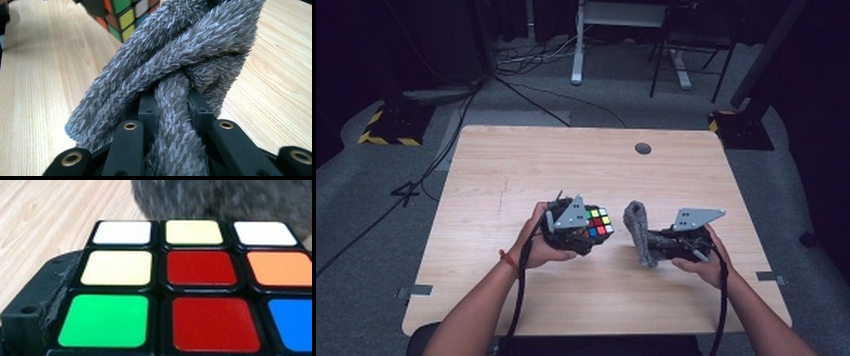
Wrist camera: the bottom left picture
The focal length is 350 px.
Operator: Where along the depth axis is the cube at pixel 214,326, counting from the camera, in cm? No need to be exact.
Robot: 7 cm
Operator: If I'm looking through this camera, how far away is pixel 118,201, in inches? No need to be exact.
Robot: 14 in
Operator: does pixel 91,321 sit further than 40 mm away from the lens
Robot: yes
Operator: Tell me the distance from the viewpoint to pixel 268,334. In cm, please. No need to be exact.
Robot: 7 cm
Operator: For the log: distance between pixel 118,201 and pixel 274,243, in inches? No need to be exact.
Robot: 11 in
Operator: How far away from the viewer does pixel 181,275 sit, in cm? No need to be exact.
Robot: 8 cm
